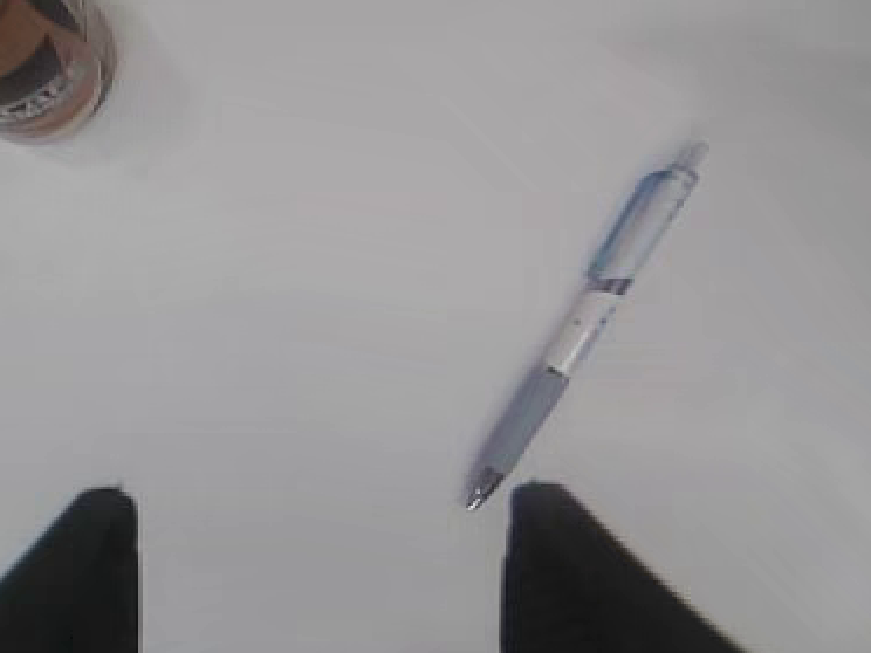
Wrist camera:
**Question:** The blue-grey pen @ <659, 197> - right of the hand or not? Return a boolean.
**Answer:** True

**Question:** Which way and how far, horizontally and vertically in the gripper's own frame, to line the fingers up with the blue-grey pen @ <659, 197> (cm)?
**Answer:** 11.9 centimetres to the right, then 4.7 centimetres down.

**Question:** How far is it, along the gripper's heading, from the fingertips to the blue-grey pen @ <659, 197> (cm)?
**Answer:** 27.8 centimetres.

